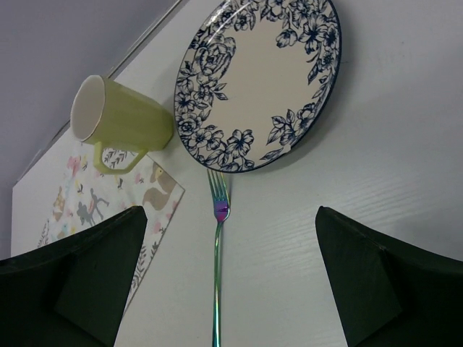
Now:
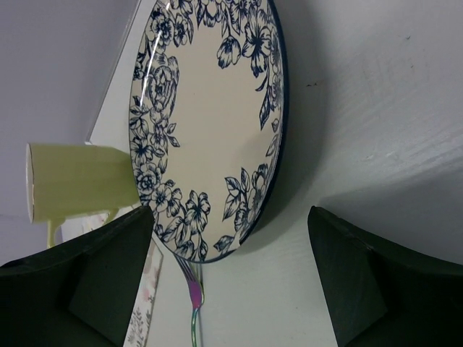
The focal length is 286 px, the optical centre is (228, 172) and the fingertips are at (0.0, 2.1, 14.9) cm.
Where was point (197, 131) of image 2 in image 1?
[247, 89]
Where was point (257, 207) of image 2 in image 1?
[305, 127]
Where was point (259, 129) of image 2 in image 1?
[307, 84]
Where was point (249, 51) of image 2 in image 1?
[305, 39]
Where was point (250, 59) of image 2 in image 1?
[305, 43]
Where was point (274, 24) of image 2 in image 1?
[334, 21]
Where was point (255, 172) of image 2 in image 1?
[301, 109]
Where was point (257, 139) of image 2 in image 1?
[304, 90]
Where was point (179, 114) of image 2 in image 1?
[231, 77]
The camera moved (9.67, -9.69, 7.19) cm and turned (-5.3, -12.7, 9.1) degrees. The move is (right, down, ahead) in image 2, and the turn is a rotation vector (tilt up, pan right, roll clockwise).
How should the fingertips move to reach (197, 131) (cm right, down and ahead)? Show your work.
In image 1: (247, 89)
Lens distortion: small
Corrected for the turn = (247, 89) rotated by (5.3, 12.7, -9.1) degrees = (297, 48)
Shift in x = 297 − 197 = 100 px
Pixels from centre = 297 − 228 = 69 px
Depth = (focal length × move right − pixels from centre × move ahead) / shift = (286 × 9.67 − 69 × 7.19) / 100 = (2765.62 − 496.11) / 100 = 2269.51 / 100 = 22.7 cm
Right of the camera = (x − centre x) × depth / focal length = (197 − 228) × 22.7 / 286 = -2.5 cm
Down from the camera = (y − centre y) × depth / focal length = (131 − 172) × 22.7 / 286 = -3.3 cm
From the fingertips = (right, down, depth) − fingertips = (-2.5, -3.3, 22.7) − (0.0, 2.1, 14.9) = (-2.5, -5.4, 7.8) cm
If I closed now, would that point be between the fingertips? no
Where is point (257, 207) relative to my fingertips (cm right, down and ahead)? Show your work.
In image 1: (305, 127)
Lens distortion: small
Corrected for the turn = (305, 127) rotated by (5.3, 12.7, -9.1) degrees = (369, 76)
Shift in y = 76 − 207 = -131 px
Pixels from centre = 76 − 172 = -96 px
Depth = (focal length × move down − pixels from centre × move ahead) / shift = (286 × (-9.69) − (-96) × 7.19) / (-131) = (-2771.34 − (-690.24)) / (-131) = -2081.1 / (-131) = 15.9 cm
Right of the camera = (x − centre x) × depth / focal length = (257 − 228) × 15.9 / 286 = 1.6 cm
Down from the camera = (y − centre y) × depth / focal length = (207 − 172) × 15.9 / 286 = 1.9 cm
From the fingertips = (right, down, depth) − fingertips = (1.6, 1.9, 15.9) − (0.0, 2.1, 14.9) = (1.6, -0.2, 1.0) cm
If I closed now, would that point be between the fingertips? maybe
